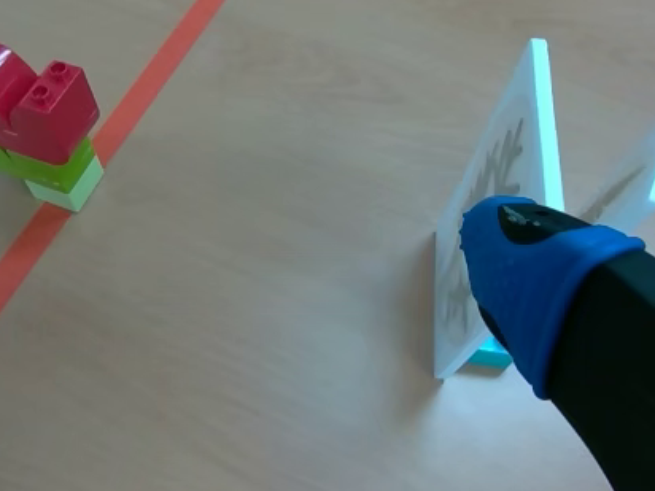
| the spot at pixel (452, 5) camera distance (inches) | 18.4 |
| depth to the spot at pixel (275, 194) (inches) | 15.0 |
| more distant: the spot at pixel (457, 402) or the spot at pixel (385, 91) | spot at pixel (385, 91) |
